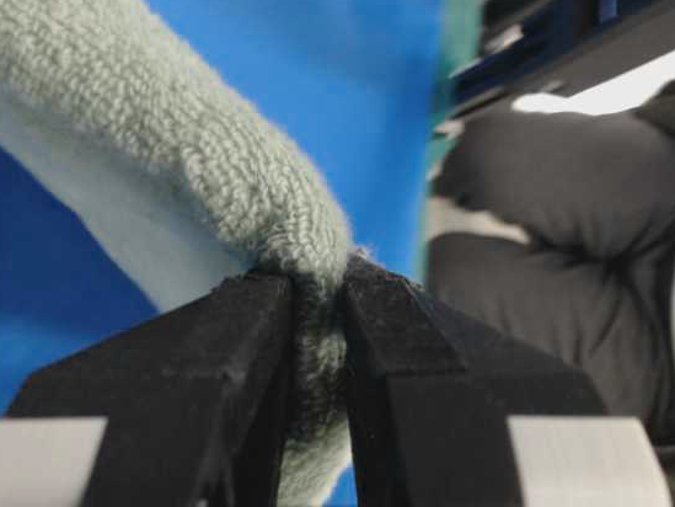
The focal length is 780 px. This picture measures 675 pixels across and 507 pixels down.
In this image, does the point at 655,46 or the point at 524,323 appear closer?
the point at 655,46

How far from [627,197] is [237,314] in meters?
0.81

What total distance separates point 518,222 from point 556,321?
11.9 cm

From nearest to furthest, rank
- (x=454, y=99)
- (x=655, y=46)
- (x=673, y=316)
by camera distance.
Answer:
(x=655, y=46), (x=454, y=99), (x=673, y=316)

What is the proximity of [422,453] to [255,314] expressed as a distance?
45mm

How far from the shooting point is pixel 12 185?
371mm

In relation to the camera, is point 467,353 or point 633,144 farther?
point 633,144

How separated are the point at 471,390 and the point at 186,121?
0.294ft

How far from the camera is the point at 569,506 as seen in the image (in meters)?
0.07

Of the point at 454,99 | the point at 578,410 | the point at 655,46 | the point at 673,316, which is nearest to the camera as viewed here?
the point at 578,410

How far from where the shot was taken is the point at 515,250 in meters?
0.88

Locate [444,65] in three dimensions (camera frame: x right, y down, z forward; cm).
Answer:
(6.4, -11.2, 46.7)

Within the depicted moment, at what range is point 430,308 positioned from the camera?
0.12 m

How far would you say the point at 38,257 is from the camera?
37.3cm

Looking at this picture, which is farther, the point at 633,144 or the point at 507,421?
the point at 633,144

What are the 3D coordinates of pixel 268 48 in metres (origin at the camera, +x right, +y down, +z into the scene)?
(-0.038, -0.112, 0.426)

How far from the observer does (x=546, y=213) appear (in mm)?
869

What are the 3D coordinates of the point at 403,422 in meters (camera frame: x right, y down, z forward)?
(0.007, 0.019, 0.087)

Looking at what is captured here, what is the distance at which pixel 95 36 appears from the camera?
0.16 meters

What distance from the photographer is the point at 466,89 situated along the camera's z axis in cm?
43.0

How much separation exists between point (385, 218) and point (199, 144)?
29.6 cm

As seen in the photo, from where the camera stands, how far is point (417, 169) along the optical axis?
1.494ft

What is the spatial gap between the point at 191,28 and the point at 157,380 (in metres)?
0.35
